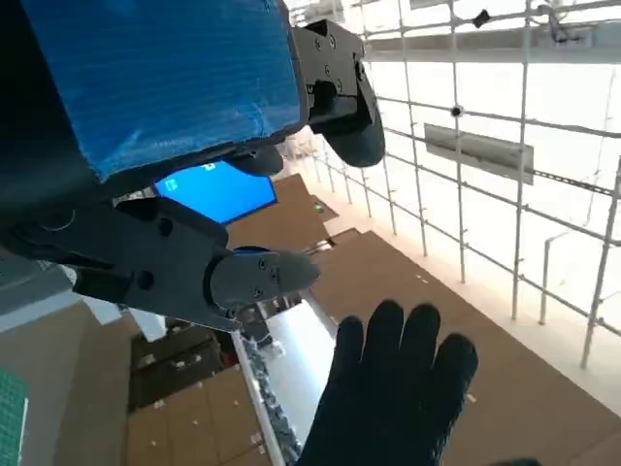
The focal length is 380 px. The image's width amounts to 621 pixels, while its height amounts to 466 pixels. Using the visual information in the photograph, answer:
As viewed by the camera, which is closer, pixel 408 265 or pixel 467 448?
pixel 467 448

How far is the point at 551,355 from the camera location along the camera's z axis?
7.980 feet

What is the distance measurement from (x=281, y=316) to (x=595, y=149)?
8.140ft

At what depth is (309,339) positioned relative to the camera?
3.037 metres

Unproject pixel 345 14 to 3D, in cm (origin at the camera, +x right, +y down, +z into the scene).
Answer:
(33.2, -200.4, 342.1)

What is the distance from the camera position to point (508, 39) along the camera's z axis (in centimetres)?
211.1

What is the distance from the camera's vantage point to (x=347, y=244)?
3687 mm

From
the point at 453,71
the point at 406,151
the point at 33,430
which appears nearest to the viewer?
the point at 33,430

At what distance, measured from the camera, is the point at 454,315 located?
8.764 ft

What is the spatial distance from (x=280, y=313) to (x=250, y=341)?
403mm

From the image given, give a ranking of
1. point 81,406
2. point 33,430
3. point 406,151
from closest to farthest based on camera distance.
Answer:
1. point 33,430
2. point 81,406
3. point 406,151

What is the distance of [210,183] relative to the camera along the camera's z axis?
1.112 metres

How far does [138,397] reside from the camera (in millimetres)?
2590

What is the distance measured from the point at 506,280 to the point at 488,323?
1.883ft

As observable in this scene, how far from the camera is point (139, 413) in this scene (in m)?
2.468

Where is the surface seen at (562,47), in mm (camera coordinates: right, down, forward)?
(1250, -930, 1860)

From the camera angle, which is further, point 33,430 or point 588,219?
point 588,219

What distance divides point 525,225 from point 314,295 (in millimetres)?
1630

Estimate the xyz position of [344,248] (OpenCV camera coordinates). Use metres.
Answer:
(0.340, 0.120, 3.631)

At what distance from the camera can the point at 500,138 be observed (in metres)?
2.468

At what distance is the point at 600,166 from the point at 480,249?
3.962 ft

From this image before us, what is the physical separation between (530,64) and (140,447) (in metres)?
3.140

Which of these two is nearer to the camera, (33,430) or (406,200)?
(33,430)
